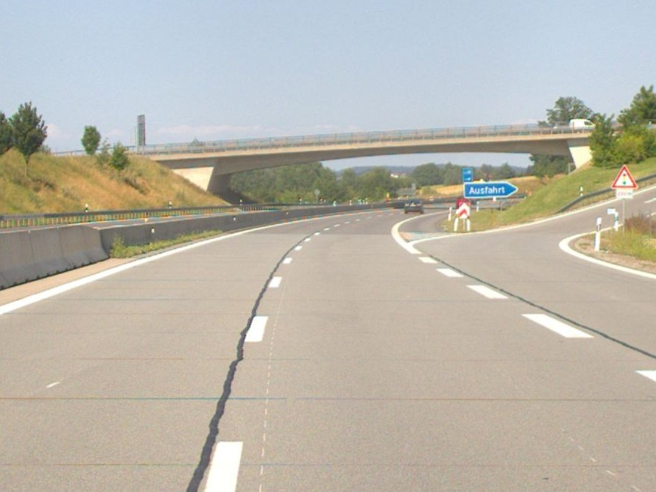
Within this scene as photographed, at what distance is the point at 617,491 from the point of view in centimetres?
1357

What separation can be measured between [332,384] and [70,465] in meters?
6.51

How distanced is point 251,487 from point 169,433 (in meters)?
3.08

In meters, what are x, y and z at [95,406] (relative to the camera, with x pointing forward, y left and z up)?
(18.96, 1.70, -1.17)

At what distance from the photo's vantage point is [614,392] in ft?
67.3

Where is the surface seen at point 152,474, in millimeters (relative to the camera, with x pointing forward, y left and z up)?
(14306, 970, -1253)

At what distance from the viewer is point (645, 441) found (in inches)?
644

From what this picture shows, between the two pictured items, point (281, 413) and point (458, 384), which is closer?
point (281, 413)

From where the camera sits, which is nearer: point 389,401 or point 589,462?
point 589,462

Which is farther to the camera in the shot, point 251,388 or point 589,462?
point 251,388

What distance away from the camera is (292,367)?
23351 mm

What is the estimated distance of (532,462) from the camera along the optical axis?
15.1 meters

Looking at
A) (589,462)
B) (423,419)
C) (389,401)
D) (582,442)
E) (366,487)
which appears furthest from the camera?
(389,401)

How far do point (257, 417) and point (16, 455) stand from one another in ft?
9.72

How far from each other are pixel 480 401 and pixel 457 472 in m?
4.86

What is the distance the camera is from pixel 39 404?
18.9 meters

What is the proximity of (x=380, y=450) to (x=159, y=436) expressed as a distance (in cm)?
165

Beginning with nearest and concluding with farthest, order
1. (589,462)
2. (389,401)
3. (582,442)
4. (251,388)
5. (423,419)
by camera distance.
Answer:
(589,462), (582,442), (423,419), (389,401), (251,388)

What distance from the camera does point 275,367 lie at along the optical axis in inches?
919

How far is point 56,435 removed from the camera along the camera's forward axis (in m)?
16.6

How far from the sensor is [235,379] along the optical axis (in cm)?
2175

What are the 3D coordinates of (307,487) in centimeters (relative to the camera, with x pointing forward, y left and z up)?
(1353, 11, -126)

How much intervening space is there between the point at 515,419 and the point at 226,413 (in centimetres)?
203
